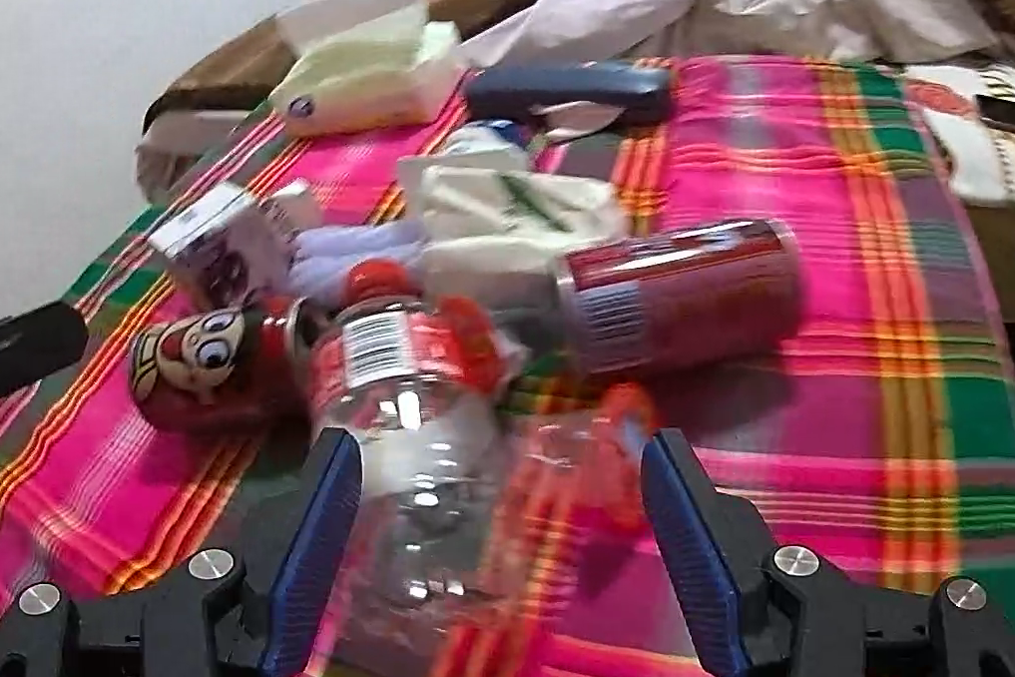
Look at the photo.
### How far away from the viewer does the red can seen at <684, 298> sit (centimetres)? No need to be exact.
20 cm

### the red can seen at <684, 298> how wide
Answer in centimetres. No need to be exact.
5 cm

